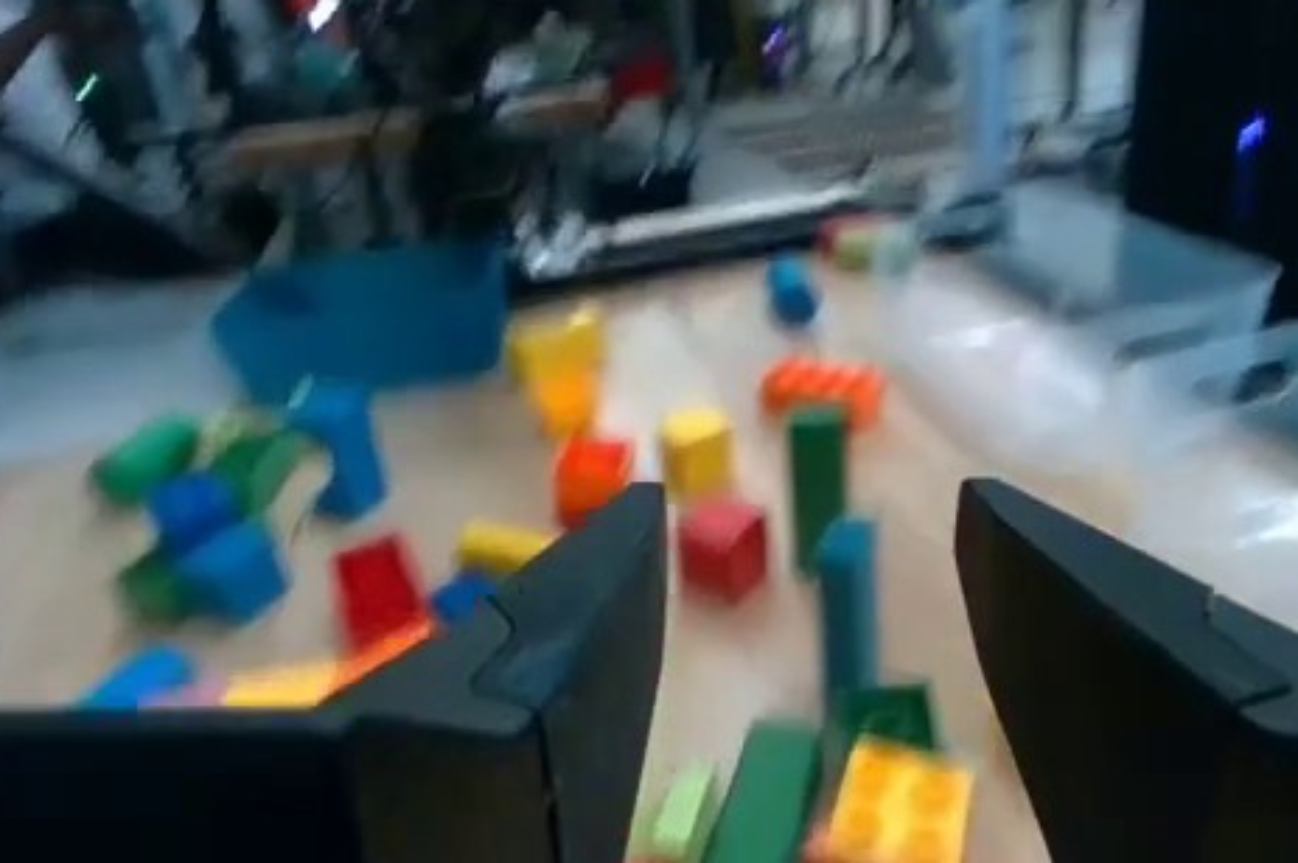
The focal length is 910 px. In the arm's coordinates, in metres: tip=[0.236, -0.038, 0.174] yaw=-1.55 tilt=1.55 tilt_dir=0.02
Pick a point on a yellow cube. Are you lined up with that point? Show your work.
Yellow cube: at (898, 830)
Where the gripper would land if lowered straight down: below the image
Error right in the image ~ 0.020 m
Error up in the image ~ 0.077 m
Image right, in the arm's axes = (cos(yaw), sin(yaw)) = (cos(-1.55), sin(-1.55)) = (0.021, -1.000)
Image up, in the arm's axes = (-sin(yaw), cos(yaw)) = (1.000, 0.021)
Move = error right * image right + error up * image up = 0.020 * (0.021, -1.000) + 0.077 * (1.000, 0.021) = (0.077, -0.018) m
Goal = tip + move = (0.236, -0.038) + (0.077, -0.018) = (0.313, -0.056) m
Length of the move = sqrt(0.077**2 + (-0.018)**2) = 0.079 m
Lined up (within 0.02 m)? 0.079 >= 0.02, so no
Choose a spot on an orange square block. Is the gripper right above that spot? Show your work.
Orange square block: at (805, 379)
Where the gripper would land if lowered straight down: below the image
Error right in the image ~ 0.023 m
Error up in the image ~ 0.391 m
Image right, in the arm's axes = (cos(yaw), sin(yaw)) = (cos(-1.55), sin(-1.55)) = (0.021, -1.000)
Image up, in the arm's axes = (-sin(yaw), cos(yaw)) = (1.000, 0.021)
Move = error right * image right + error up * image up = 0.023 * (0.021, -1.000) + 0.391 * (1.000, 0.021) = (0.391, -0.015) m
Goal = tip + move = (0.236, -0.038) + (0.391, -0.015) = (0.627, -0.053) m
Length of the move = sqrt(0.391**2 + (-0.015)**2) = 0.391 m
Lined up (within 0.02 m)? 0.391 >= 0.02, so no
